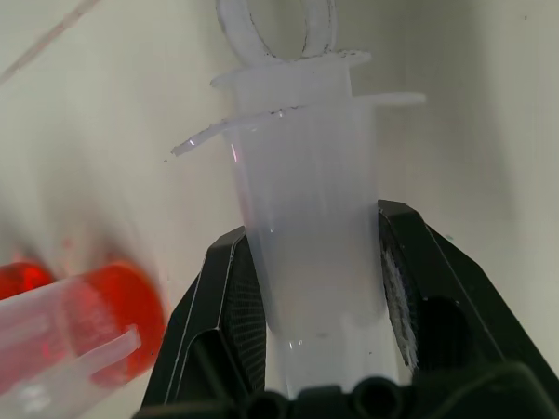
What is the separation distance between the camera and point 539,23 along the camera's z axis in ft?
0.305

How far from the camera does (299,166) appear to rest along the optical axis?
0.076 meters

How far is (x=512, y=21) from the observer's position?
95mm

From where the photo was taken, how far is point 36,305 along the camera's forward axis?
0.175m

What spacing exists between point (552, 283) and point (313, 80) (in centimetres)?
8.8

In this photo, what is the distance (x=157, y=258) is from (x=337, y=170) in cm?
13.3

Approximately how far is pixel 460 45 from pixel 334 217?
6.5cm

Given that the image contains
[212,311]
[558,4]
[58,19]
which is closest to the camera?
[212,311]

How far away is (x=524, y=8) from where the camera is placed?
0.308 feet

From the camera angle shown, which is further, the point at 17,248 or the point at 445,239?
the point at 17,248

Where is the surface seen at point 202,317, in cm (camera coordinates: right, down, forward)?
(-1.3, 1.9, 6.5)

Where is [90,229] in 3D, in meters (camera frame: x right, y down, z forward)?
(-0.105, 0.011, 0.205)

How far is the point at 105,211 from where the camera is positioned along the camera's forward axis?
19.6 centimetres

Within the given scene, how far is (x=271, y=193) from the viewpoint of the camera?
78mm

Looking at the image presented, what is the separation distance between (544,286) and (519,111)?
0.162ft

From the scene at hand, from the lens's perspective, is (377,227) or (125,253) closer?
(377,227)

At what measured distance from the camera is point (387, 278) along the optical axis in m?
0.082

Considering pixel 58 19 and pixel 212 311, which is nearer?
pixel 212 311

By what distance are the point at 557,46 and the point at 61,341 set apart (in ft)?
0.705

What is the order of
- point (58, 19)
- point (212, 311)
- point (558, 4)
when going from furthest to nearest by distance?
1. point (58, 19)
2. point (558, 4)
3. point (212, 311)

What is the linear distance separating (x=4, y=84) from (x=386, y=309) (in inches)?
10.18

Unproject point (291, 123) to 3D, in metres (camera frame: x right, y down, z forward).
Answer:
(0.002, -0.017, 0.074)

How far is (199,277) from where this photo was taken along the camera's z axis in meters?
0.073
